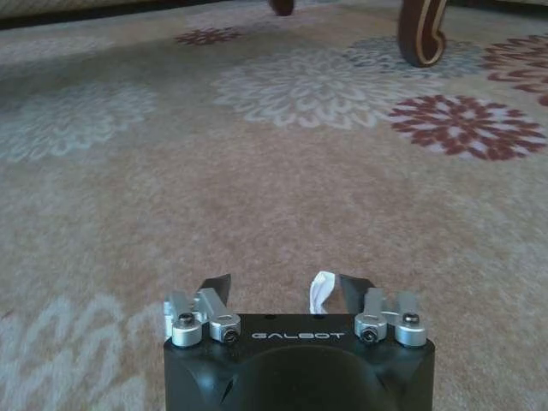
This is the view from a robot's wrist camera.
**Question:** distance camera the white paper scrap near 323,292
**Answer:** 0.297 m

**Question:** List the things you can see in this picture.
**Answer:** A black and silver gripper, a small crumpled white scrap, a beige carpet with flower patterns, and curved brown furniture legs.

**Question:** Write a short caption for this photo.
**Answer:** A robot gripper reaches across a patterned carpet beside a small white object.

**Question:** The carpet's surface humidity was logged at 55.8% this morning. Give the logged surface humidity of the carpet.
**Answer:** 55.8%

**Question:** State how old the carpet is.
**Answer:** The photo doesn't show the carpet's age, so I can't tell.

